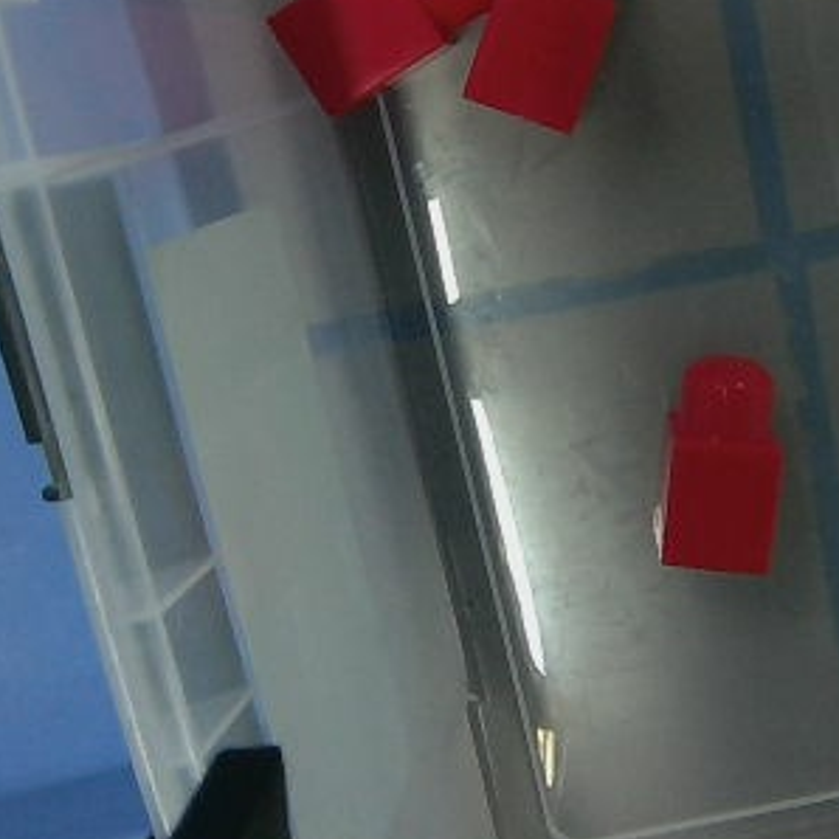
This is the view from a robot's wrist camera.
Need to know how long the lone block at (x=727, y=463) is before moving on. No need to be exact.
6 cm.
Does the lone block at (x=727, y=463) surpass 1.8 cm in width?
Yes.
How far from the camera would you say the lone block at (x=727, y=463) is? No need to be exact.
36 cm.
